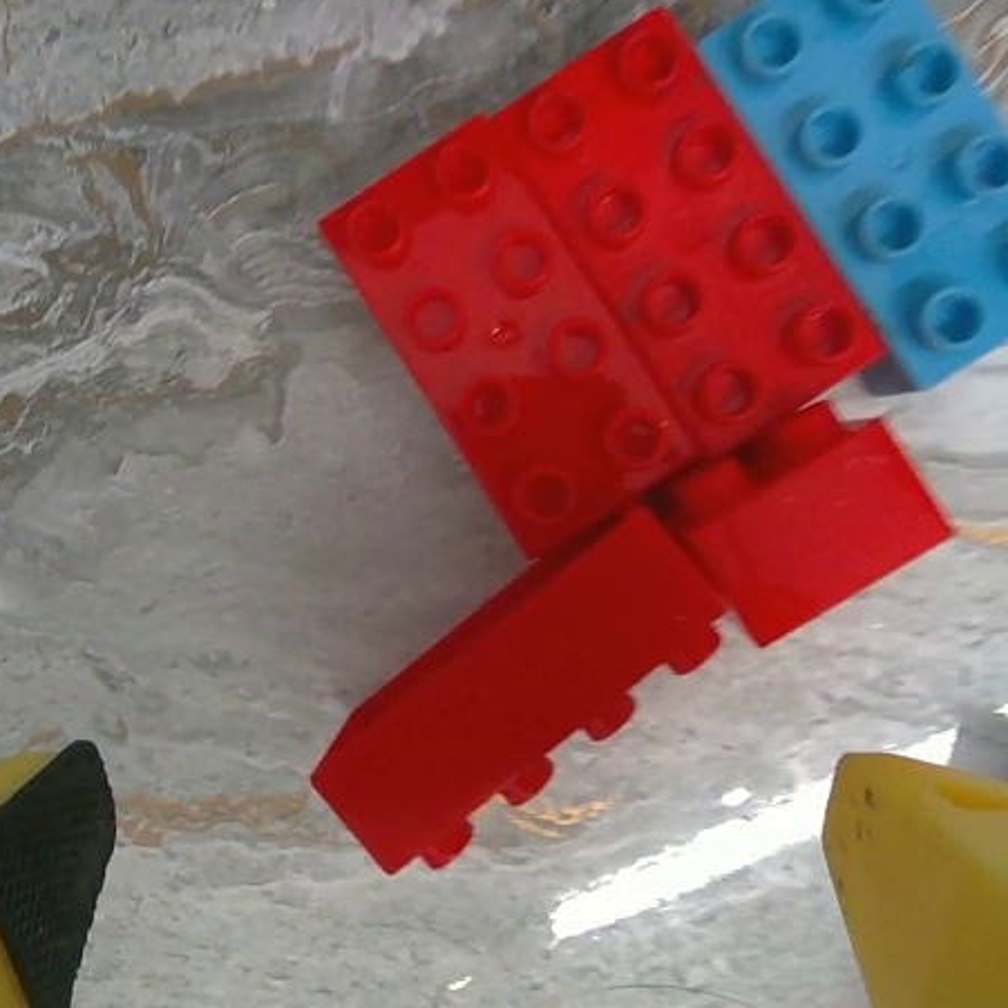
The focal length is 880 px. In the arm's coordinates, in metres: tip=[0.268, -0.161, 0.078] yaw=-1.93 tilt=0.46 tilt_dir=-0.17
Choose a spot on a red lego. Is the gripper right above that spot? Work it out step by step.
Red lego: at (548, 660)
Going straight down, the gripper lands at: (482, 715)
Gap right in the picture ≈ 0.010 m
Gap up in the picture ≈ 0.008 m
Picture right, in the arm's axes = (cos(yaw), sin(yaw)) = (cos(-1.93), sin(-1.93)) = (-0.352, -0.936)
Picture up, in the arm's axes = (-sin(yaw), cos(yaw)) = (0.936, -0.352)
Move = gap right × picture right + gap up × picture up = 0.010 × (-0.352, -0.936) + 0.008 × (0.936, -0.352) = (0.004, -0.012) m
New position = tip + move = (0.268, -0.161) + (0.004, -0.012) = (0.272, -0.173) m
Distance to move = √(0.004² + (-0.012)²) = 0.013 m
Lined up (within 0.02 m)? 0.013 < 0.02, so yes
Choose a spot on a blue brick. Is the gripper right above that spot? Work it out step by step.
Blue brick: at (939, 220)
Going straight down, the gripper lands at: (482, 715)
Gap right in the picture ≈ 0.068 m
Gap up in the picture ≈ 0.072 m
Picture right, in the arm's axes = (cos(yaw), sin(yaw)) = (cos(-1.93), sin(-1.93)) = (-0.352, -0.936)
Picture up, in the arm's axes = (-sin(yaw), cos(yaw)) = (0.936, -0.352)
Move = gap right × picture right + gap up × picture up = 0.068 × (-0.352, -0.936) + 0.072 × (0.936, -0.352) = (0.043, -0.089) m
New position = tip + move = (0.268, -0.161) + (0.043, -0.089) = (0.311, -0.250) m
Distance to move = √(0.043² + (-0.089)²) = 0.099 m
Lined up (within 0.02 m)? 0.099 ≥ 0.02, so no
